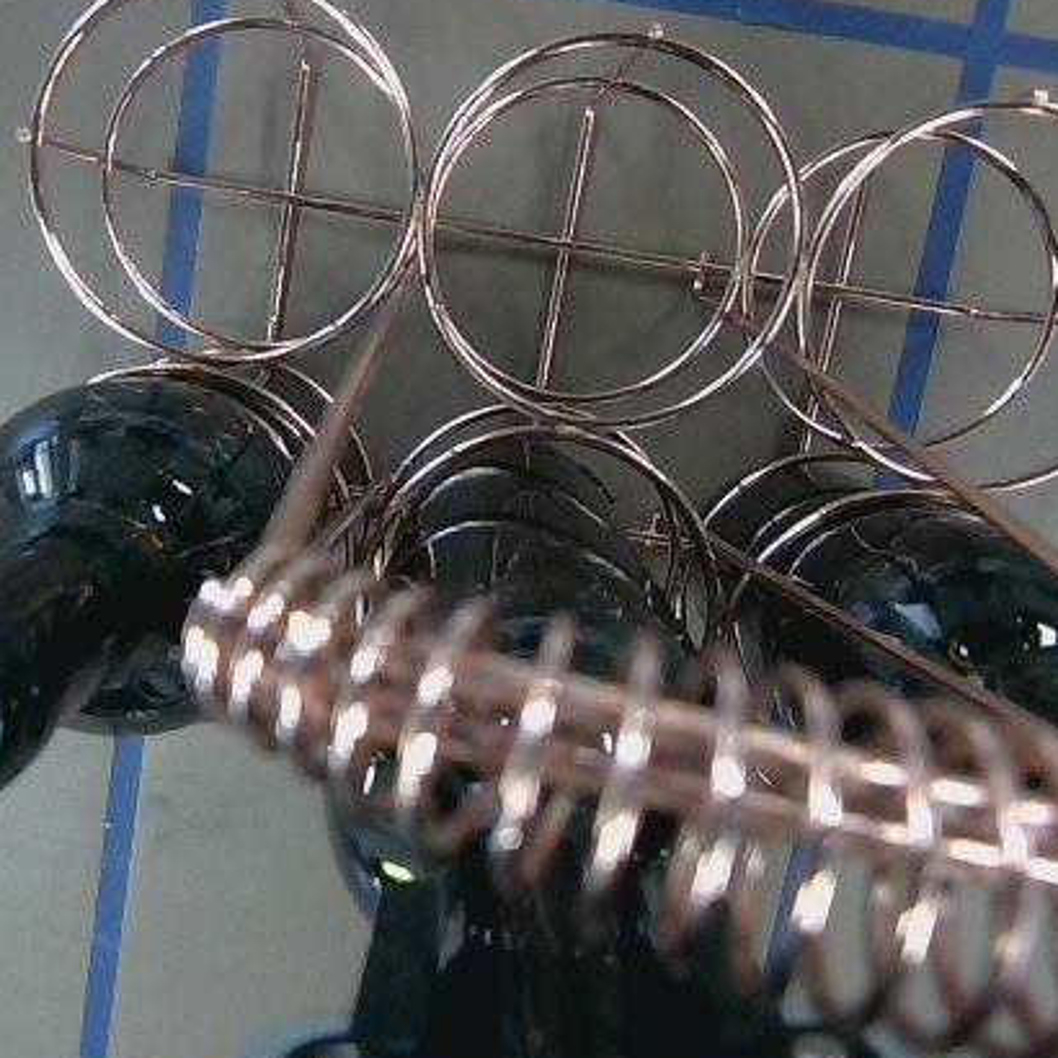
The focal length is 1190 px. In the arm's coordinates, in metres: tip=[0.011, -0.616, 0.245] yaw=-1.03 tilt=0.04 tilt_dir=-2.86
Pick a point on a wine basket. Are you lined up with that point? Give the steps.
Wine basket: pixel (579, 215)
Where the gripper would land: (503, 595)
Gap right in the image ≈ 0.025 m
Gap up in the image ≈ 0.124 m
Image right, in the arm's axes = (cos(yaw), sin(yaw)) = (cos(-1.03), sin(-1.03)) = (0.515, -0.857)
Image up, in the arm's axes = (-sin(yaw), cos(yaw)) = (0.857, 0.515)
Move = gap right * image right + gap up * image up = 0.025 * (0.515, -0.857) + 0.124 * (0.857, 0.515) = (0.119, 0.042) m
New position = tip + move = (0.011, -0.616) + (0.119, 0.042) = (0.130, -0.574) m
Distance to move = sqrt(0.119^2 + 0.042^2) = 0.126 m
Lined up (within 0.02 m)? 0.126 >= 0.02, so no
